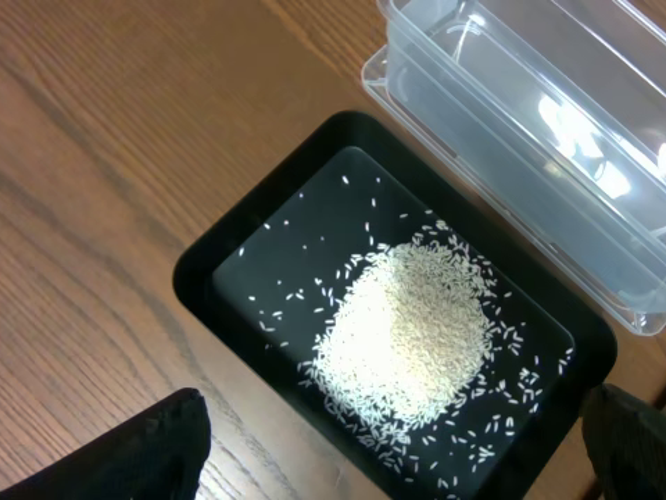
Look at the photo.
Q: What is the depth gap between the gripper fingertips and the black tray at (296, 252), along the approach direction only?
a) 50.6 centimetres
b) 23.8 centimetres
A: b
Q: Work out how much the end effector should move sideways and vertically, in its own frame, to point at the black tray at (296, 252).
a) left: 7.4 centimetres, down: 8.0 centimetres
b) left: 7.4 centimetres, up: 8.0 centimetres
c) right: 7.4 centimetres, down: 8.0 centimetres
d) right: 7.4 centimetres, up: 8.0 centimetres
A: a
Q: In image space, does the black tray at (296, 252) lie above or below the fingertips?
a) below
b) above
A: b
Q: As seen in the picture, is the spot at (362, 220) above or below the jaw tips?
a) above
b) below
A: a
